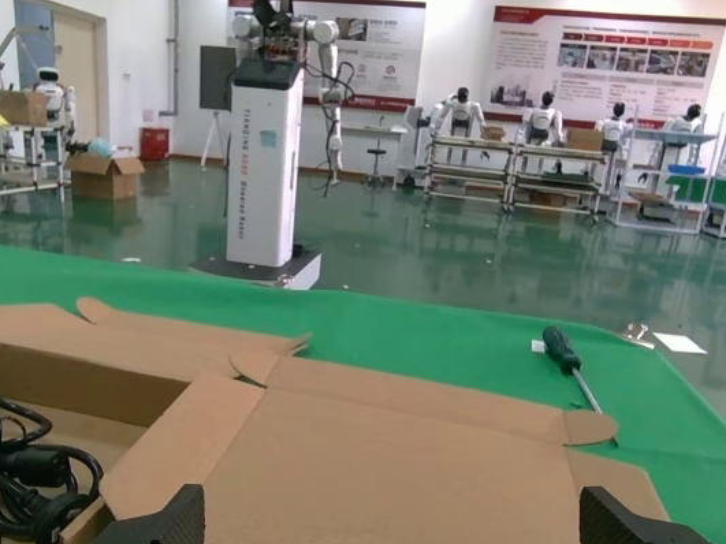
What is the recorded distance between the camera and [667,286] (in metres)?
3.906

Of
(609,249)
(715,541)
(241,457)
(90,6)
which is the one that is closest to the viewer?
(241,457)

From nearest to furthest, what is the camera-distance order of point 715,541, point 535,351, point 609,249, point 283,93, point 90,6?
point 715,541 → point 535,351 → point 283,93 → point 609,249 → point 90,6

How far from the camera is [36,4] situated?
533.0 centimetres

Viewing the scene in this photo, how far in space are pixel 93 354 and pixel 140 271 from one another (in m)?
0.395

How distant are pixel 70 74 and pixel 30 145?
4.763 ft

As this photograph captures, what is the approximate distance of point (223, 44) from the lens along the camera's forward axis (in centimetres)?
678.2

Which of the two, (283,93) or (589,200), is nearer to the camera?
(283,93)

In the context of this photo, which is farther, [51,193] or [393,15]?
[393,15]

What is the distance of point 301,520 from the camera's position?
0.304 meters

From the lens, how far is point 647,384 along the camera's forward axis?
0.625 metres

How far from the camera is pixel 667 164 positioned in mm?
5805

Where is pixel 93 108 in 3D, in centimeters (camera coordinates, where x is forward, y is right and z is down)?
(612.7, -312.9, -189.8)

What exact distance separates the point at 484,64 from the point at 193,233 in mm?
4231

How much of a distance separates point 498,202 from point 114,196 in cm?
420.5

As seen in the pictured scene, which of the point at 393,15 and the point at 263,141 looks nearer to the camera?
the point at 263,141

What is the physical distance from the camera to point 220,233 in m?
4.235

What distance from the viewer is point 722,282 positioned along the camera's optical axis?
4137 mm

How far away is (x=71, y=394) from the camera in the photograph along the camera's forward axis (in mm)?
459

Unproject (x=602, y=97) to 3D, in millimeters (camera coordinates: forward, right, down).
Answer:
(6367, 2825, -2061)

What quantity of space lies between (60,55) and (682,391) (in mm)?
6670

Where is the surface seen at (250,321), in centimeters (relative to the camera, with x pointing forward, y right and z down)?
(69.4, -14.6, 6.5)

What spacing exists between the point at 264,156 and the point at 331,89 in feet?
1.712
